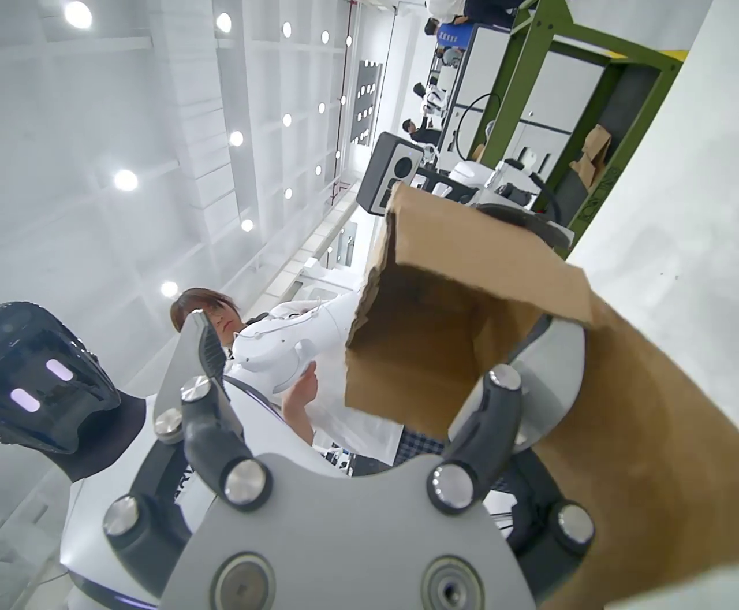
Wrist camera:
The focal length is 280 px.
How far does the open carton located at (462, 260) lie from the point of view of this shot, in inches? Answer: Approximately 3.9 in.
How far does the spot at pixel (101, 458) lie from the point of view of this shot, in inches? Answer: Approximately 13.0 in.
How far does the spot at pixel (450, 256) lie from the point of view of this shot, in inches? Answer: Approximately 3.9 in.
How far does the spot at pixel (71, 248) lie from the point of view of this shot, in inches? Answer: Approximately 108.9 in.
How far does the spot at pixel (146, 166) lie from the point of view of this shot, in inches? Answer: Approximately 127.6 in.
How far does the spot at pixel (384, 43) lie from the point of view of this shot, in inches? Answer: Approximately 202.3 in.
